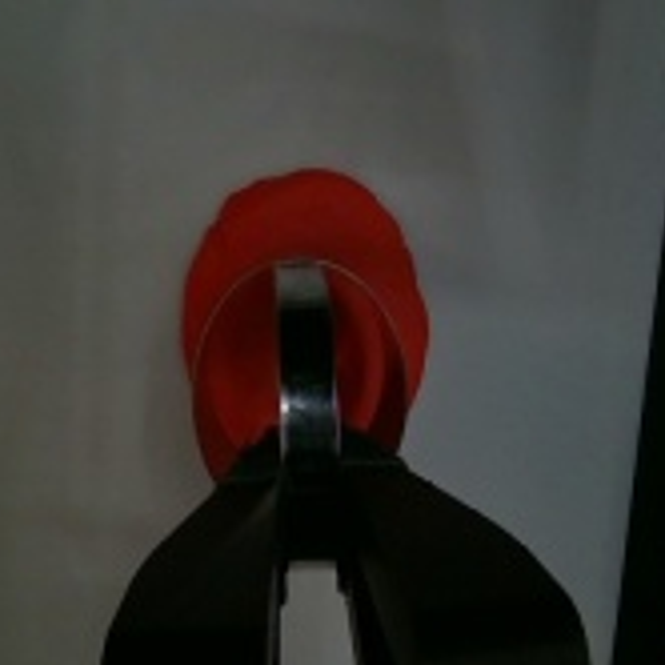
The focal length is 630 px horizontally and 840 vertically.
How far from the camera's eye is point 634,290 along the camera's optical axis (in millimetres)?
233

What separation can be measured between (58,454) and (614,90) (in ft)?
0.704

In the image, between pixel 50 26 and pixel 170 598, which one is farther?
pixel 50 26

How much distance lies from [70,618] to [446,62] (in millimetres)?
195

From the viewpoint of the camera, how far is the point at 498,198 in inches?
8.91

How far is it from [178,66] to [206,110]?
0.014 meters

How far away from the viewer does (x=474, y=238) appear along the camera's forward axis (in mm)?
226

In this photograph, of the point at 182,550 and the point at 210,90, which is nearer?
the point at 182,550

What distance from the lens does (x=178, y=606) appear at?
0.075 metres

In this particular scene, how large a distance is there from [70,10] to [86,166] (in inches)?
1.52

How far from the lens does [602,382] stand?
23.3cm

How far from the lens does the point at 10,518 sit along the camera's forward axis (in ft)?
0.675

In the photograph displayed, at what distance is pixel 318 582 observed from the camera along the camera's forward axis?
0.222 metres

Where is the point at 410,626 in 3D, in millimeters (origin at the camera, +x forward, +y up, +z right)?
(74, -26, 9)

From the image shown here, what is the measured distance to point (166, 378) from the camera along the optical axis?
0.211 meters

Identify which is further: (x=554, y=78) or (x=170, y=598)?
(x=554, y=78)

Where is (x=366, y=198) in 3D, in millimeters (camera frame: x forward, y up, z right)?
(213, 33, 11)

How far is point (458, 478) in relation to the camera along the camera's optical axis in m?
0.226

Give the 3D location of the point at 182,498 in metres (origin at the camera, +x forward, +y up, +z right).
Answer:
(0.213, -0.043, -0.052)

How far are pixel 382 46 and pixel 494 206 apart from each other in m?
0.056

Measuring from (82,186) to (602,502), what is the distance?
0.662 feet
